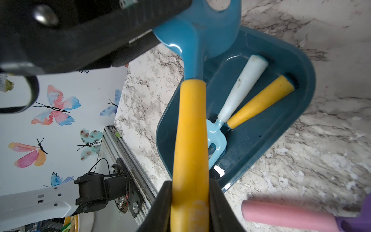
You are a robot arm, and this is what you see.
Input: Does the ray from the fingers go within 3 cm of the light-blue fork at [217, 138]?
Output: Nope
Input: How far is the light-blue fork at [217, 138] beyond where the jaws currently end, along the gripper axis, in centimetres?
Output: 12.7 cm
